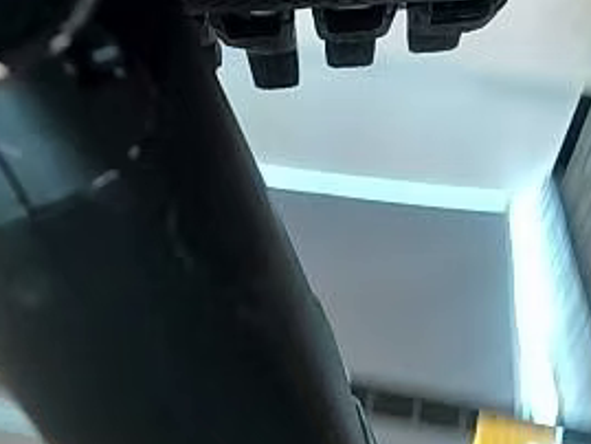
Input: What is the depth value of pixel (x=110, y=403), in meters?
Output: I'd say 0.059 meters.
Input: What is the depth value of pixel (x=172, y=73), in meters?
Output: I'd say 0.054 meters.
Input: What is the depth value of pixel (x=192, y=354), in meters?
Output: I'd say 0.059 meters.
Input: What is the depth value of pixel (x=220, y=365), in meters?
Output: I'd say 0.060 meters.
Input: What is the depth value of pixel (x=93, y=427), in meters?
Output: I'd say 0.060 meters.
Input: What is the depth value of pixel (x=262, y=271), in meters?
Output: I'd say 0.062 meters.
